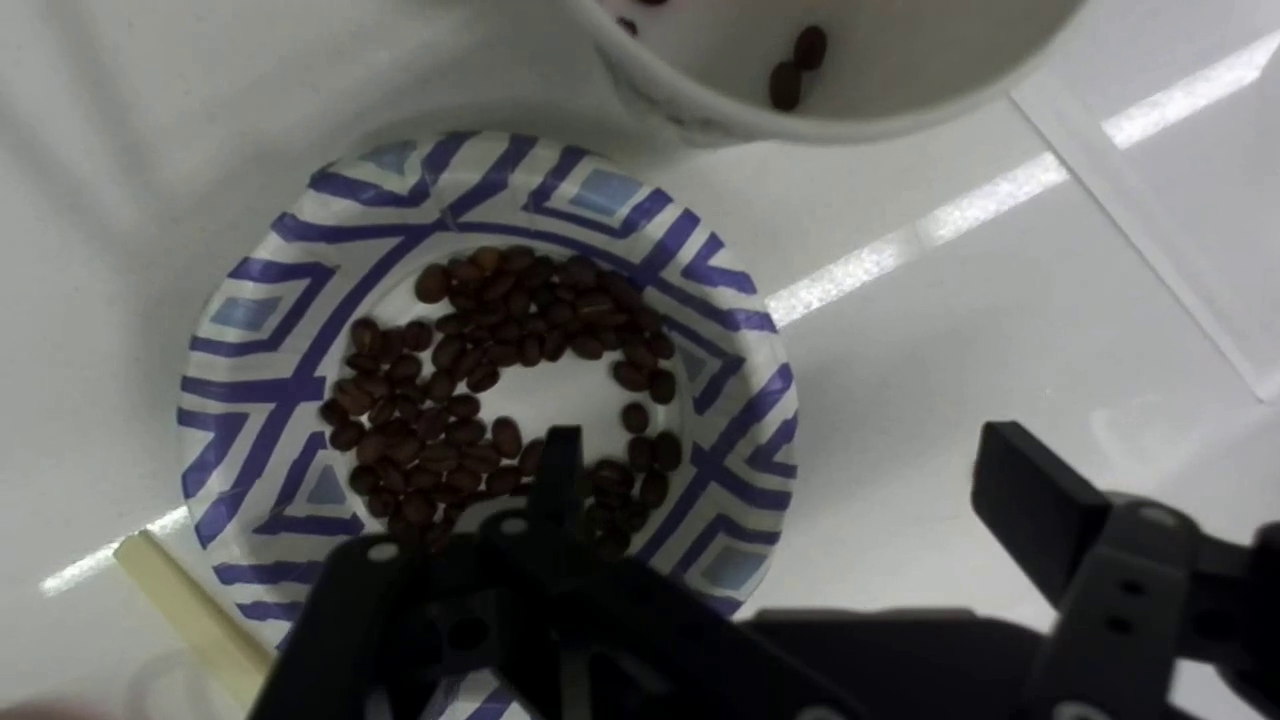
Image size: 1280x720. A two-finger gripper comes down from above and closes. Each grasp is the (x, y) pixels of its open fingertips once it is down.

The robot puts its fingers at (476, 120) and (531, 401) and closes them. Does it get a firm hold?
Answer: Yes

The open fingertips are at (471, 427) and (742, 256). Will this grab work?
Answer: Yes

